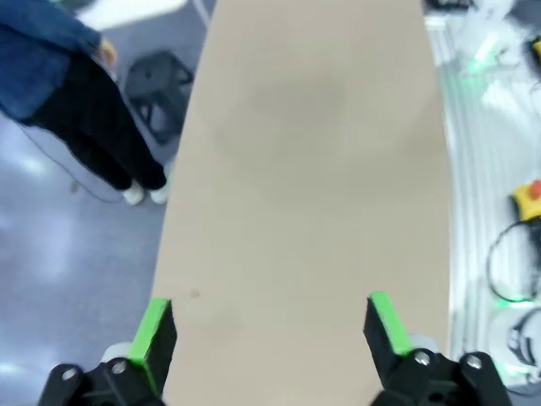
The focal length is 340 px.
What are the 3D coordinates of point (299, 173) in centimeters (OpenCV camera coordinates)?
(5.9, -6.1, 70.2)

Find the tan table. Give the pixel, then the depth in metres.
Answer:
(320, 165), 0.697 metres

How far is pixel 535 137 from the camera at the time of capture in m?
0.735

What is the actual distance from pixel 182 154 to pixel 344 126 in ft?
1.220

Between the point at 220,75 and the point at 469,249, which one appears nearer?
the point at 469,249

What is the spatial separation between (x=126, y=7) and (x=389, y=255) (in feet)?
4.008

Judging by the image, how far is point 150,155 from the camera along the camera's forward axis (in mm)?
1497

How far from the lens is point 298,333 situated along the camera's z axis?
23.84 inches

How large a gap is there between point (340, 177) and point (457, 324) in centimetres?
42.9

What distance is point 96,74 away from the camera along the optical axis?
39.49 inches

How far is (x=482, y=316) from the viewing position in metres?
0.652

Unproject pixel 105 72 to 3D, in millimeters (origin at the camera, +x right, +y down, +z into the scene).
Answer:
(-578, -461, 1059)

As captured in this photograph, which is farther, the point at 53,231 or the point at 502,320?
the point at 53,231

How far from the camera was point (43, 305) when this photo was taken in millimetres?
1791

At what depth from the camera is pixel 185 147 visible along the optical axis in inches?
31.01

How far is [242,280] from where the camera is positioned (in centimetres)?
66.0

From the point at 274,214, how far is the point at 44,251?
1948 millimetres
